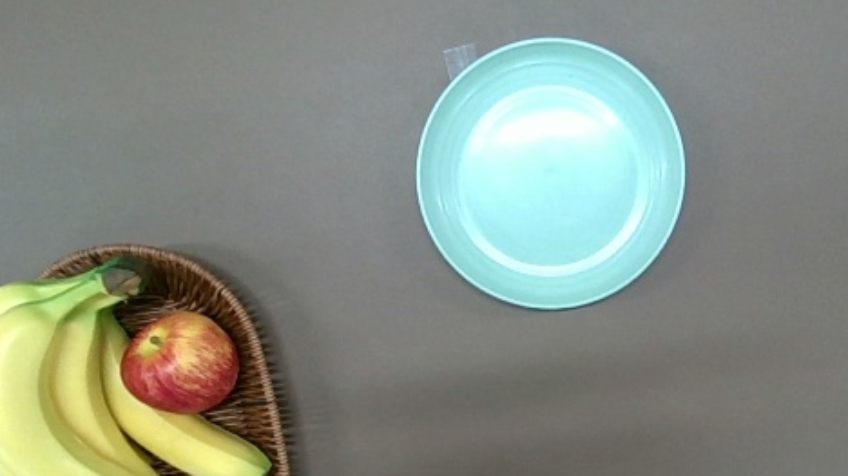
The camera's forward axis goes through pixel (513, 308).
(1) position of the red apple wrt camera, x right, y down, z forward, units inches?
Solution: (-9.1, 1.5, 19.2)
